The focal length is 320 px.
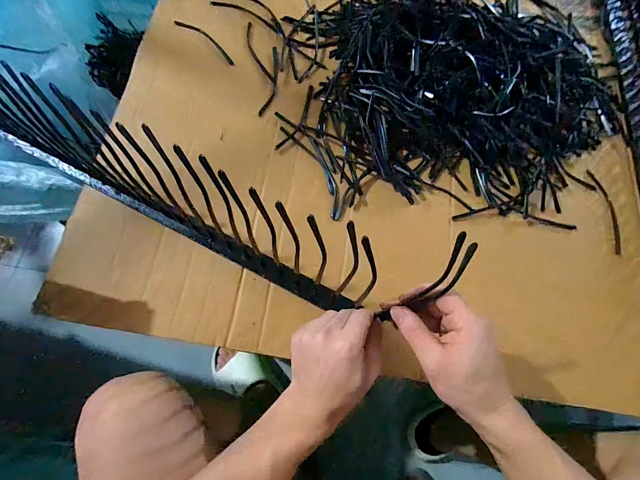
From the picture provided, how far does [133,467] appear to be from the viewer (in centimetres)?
28.8

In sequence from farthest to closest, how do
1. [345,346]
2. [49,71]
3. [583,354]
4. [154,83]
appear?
[49,71] → [154,83] → [583,354] → [345,346]

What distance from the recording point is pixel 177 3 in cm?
52.4

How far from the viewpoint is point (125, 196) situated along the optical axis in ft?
1.37

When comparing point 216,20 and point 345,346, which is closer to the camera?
point 345,346

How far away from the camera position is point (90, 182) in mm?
414

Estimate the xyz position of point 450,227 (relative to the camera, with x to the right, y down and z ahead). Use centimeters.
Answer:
(17.4, -1.7, 43.2)

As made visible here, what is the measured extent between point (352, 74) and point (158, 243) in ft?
1.19

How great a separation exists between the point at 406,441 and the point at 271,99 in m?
0.70

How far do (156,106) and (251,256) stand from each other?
26.8 cm

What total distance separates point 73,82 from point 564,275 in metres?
0.92

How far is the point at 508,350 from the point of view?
387mm

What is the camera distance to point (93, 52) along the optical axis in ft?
2.62

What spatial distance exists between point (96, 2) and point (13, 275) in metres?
0.68

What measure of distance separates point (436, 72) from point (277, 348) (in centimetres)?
42.7

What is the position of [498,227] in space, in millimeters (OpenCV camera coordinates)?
(236, -16, 428)

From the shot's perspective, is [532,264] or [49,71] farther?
[49,71]

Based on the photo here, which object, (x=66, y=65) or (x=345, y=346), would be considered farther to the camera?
(x=66, y=65)

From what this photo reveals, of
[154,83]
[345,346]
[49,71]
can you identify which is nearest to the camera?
[345,346]

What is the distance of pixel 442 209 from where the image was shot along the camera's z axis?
43.9 centimetres

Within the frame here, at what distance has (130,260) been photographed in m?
0.41

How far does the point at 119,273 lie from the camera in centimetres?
40.4

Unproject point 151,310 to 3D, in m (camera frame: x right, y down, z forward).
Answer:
(-0.205, 0.086, 0.395)
